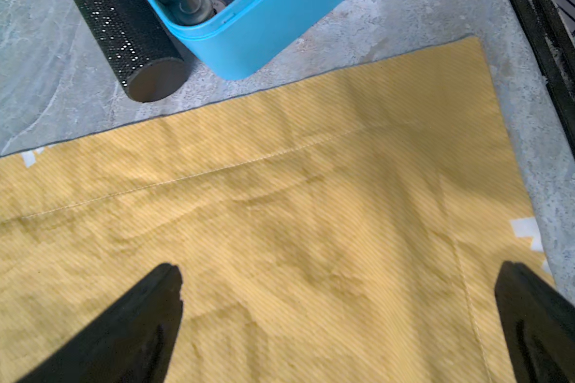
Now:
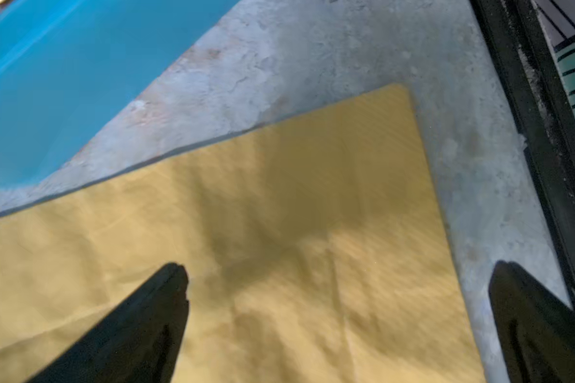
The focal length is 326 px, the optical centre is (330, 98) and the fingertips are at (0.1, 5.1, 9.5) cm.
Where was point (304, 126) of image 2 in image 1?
[413, 58]
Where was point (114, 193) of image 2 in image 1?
[300, 88]
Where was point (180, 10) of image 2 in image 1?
out of view
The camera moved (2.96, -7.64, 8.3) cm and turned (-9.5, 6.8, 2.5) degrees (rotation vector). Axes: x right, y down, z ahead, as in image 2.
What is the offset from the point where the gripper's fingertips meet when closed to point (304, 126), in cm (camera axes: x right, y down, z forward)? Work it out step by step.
Match in image 1: (413, 58)
Lens distortion: small
With the camera's turn undone = (413, 58) rotated by (9.5, -6.8, -2.5) degrees = (372, 0)
Parallax in y = 0 - 126 = -126 px
Pixels from centre = 0 - 98 = -98 px
Depth = (focal length · move down - pixels from centre · move ahead) / parallax = (326 · (-7.64) - (-98) · 8.3) / (-126) = (-2490.64 - (-813.4)) / (-126) = -1677.24 / (-126) = 13.3 cm
Right of the camera = (x - centre x) · depth / focal length = (304 - 330) · 13.3 / 326 = -1.1 cm
Down from the camera = (y - centre y) · depth / focal length = (126 - 98) · 13.3 / 326 = 1.1 cm
Offset = (right, down, depth) - fingertips = (-1.1, 1.1, 13.3) - (0.1, 5.1, 9.5) = (-1.2, -4.0, 3.8) cm
Between the fingers? no
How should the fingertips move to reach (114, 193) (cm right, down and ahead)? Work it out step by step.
Match in image 1: (300, 88)
Lens distortion: small
With the camera's turn undone = (300, 88) rotated by (9.5, -6.8, -2.5) degrees = (258, 35)
Parallax in y = 35 - 193 = -158 px
Pixels from centre = 35 - 98 = -63 px
Depth = (focal length · move down - pixels from centre · move ahead) / parallax = (326 · (-7.64) - (-63) · 8.3) / (-158) = (-2490.64 - (-522.9)) / (-158) = -1967.74 / (-158) = 12.5 cm
Right of the camera ≈ -8.3 cm
Down from the camera ≈ 3.4 cm
Offset = (right, down, depth) - fingertips = (-8.3, 3.4, 12.5) - (0.1, 5.1, 9.5) = (-8.4, -1.7, 3.0) cm
Between the fingers? no
